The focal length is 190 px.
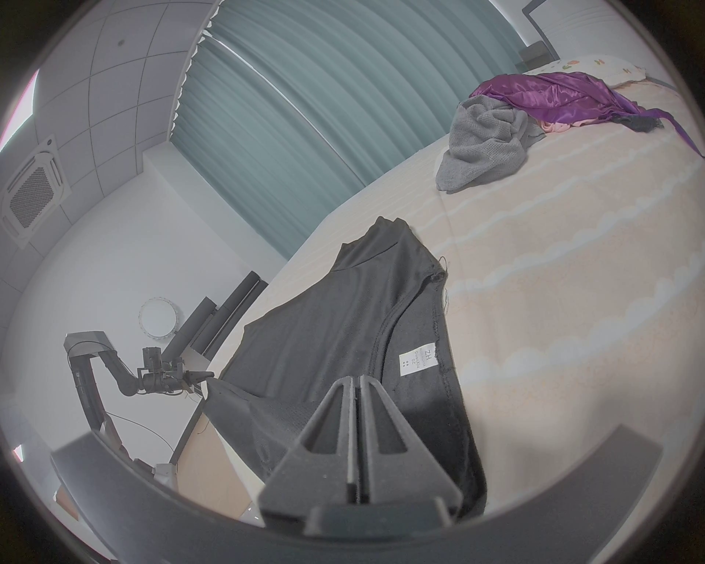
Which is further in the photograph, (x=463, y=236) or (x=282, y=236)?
(x=282, y=236)

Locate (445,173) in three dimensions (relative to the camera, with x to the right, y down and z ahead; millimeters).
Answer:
(169, -195, 293)

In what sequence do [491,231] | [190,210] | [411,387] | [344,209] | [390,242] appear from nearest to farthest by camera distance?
[411,387]
[491,231]
[390,242]
[344,209]
[190,210]

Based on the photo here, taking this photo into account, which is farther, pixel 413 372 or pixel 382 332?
pixel 382 332

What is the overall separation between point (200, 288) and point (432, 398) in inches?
103.65

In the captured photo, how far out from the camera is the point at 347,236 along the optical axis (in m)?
0.54

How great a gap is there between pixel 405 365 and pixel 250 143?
7.538ft

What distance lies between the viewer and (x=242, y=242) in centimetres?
229.6

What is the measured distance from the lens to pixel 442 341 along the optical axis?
0.432 feet

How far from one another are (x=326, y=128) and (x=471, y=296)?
175.8cm

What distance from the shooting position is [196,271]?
75.72 inches

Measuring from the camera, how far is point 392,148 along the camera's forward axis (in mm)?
1281

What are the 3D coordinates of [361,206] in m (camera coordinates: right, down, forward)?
(0.041, -0.306, 0.749)

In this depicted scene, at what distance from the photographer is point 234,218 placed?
223.3 centimetres

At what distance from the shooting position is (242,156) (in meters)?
1.66

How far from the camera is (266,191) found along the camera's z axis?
193.7 cm

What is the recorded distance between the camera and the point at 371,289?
0.25 metres

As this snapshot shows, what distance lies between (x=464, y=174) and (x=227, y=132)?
7.878 ft

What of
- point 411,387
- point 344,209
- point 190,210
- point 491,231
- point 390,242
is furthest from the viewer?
point 190,210

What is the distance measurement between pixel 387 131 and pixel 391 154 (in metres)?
0.19

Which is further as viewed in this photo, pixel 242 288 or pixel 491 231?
pixel 242 288

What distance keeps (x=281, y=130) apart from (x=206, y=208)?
1.44 m

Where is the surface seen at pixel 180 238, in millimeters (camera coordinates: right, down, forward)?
(-2101, -537, 1821)
